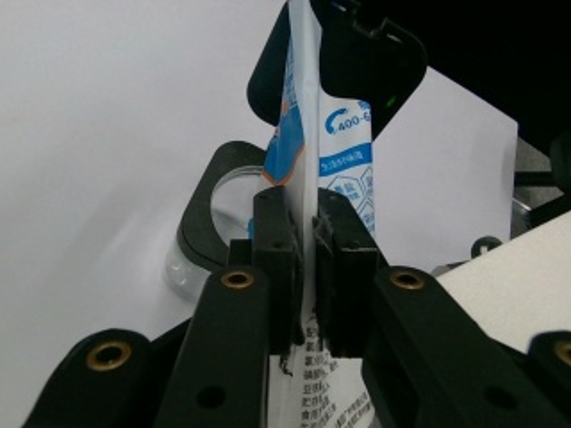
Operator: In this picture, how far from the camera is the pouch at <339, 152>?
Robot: ~0.134 meters
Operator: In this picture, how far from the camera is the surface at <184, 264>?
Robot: ~0.243 meters
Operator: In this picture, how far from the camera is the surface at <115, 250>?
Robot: ~0.241 meters
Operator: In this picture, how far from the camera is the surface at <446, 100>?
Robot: ~0.454 meters
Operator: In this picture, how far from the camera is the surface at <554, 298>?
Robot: ~0.118 meters
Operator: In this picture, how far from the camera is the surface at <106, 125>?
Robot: ~0.277 meters
